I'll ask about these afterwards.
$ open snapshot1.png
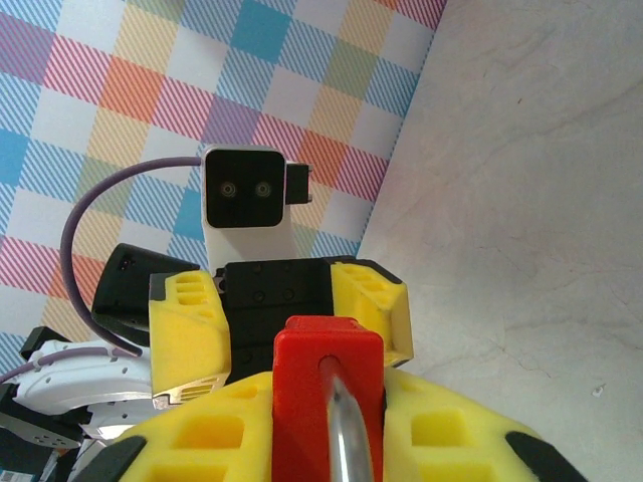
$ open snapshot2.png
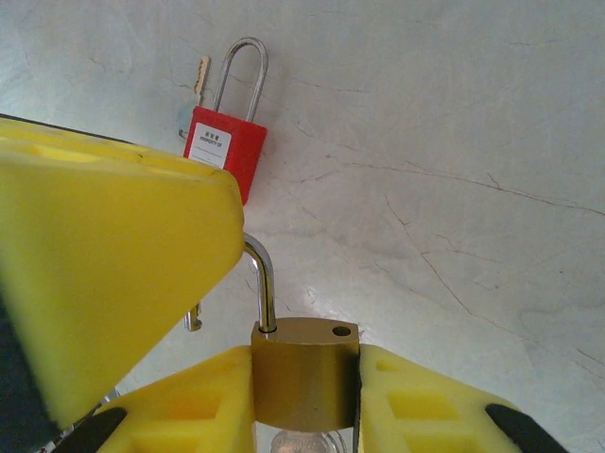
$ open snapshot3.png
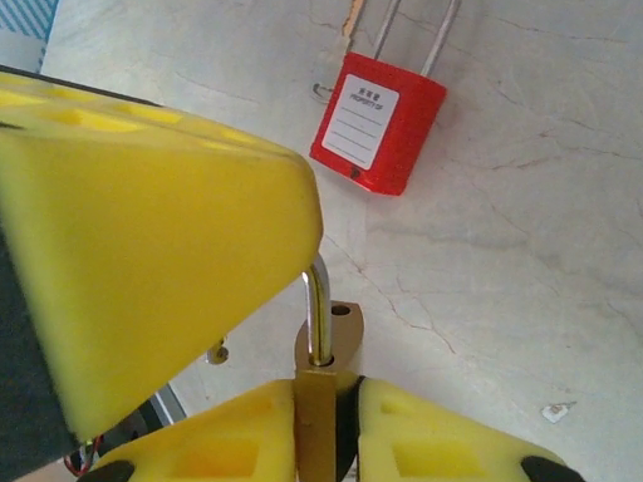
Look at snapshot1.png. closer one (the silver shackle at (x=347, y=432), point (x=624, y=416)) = silver shackle at (x=347, y=432)
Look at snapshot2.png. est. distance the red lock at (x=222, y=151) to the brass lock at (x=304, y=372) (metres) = 0.14
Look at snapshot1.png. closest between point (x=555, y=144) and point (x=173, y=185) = point (x=555, y=144)
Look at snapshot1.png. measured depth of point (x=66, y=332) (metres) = 0.72
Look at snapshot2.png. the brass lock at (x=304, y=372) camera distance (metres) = 0.08
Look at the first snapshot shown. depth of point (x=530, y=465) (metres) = 0.05
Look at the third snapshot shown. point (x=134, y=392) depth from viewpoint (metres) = 0.05
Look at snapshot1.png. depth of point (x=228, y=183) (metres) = 0.20
